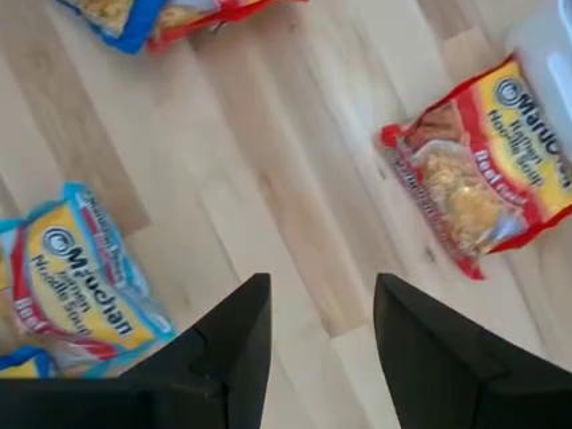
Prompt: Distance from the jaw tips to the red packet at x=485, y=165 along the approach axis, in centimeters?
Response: The forward offset of the red packet at x=485, y=165 from the gripper's fingertips along the approach axis is 21.3 cm.

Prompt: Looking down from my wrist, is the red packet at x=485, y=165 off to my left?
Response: no

